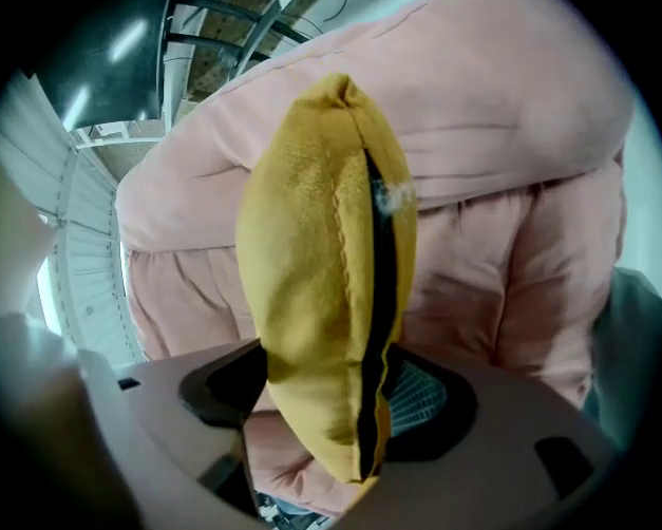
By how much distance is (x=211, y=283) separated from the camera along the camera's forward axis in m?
0.228

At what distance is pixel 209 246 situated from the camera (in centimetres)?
21.6

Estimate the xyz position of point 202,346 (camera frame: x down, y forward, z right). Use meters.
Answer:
(0.142, 0.209, -0.221)

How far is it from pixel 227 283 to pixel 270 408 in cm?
26.2

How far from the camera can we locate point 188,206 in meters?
0.150

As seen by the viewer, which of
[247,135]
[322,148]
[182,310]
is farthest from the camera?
[182,310]

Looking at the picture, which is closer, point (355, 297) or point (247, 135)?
point (355, 297)

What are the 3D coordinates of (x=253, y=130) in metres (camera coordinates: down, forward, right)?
(-0.122, 0.109, -0.068)

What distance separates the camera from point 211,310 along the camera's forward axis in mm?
227

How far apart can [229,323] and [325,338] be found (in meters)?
0.269

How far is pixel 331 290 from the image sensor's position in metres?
0.058

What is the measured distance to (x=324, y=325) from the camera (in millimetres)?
61

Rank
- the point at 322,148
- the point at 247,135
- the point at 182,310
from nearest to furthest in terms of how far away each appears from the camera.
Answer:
the point at 322,148 → the point at 247,135 → the point at 182,310

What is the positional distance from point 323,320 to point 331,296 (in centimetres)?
1.1

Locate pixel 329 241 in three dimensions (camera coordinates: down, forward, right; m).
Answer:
(-0.008, 0.055, 0.000)

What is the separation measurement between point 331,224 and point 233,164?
0.161 m

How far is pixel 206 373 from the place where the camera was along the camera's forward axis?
3.9 cm

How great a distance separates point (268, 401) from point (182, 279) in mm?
279

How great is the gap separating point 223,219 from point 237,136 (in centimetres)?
10.5

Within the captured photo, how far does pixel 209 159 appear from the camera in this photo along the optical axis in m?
0.123

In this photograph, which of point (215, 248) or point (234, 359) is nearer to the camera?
point (234, 359)

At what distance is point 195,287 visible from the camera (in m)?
0.215

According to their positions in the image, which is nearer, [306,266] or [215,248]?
[306,266]
